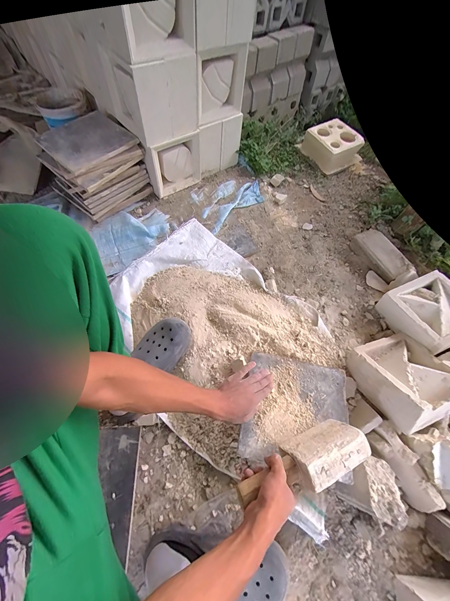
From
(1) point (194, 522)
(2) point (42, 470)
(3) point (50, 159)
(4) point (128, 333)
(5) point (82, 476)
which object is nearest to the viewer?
(2) point (42, 470)

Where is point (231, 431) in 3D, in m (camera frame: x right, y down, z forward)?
(0.016, 0.307, 0.577)

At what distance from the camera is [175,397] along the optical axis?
0.40 m

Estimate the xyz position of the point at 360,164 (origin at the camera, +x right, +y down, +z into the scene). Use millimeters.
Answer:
(661, -665, 1200)

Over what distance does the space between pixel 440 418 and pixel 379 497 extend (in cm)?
24.7

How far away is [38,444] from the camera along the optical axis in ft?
0.93

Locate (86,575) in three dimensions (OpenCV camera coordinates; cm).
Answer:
(-15.9, 31.5, 28.1)

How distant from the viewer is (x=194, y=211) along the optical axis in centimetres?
95.9

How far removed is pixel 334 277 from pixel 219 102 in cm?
75.7

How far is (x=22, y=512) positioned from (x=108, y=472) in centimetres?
23.8

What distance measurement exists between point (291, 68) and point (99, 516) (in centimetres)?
150.9

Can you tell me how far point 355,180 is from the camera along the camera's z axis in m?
1.15

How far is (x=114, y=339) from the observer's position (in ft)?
1.28

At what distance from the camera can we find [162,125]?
0.83 m

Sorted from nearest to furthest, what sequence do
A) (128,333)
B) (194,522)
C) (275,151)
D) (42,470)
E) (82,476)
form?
(42,470) < (82,476) < (194,522) < (128,333) < (275,151)

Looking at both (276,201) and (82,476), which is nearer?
(82,476)

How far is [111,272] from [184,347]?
387mm

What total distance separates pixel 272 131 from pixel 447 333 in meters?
1.07

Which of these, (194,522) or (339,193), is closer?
(194,522)

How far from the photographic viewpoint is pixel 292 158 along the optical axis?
1.19 m

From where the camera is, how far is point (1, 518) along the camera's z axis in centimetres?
23.5

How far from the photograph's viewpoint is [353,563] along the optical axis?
50.9 centimetres

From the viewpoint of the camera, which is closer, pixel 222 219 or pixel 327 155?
pixel 222 219
